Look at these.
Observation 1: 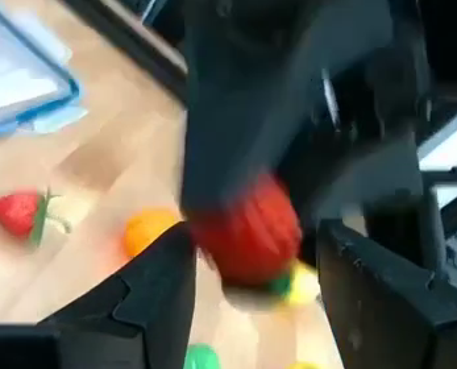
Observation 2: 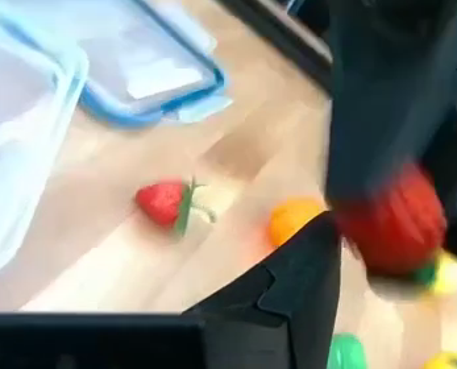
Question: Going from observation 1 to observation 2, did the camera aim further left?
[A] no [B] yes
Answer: B

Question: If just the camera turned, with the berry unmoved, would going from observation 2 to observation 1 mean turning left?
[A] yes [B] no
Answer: B

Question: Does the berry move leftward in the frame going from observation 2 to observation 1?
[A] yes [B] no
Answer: A

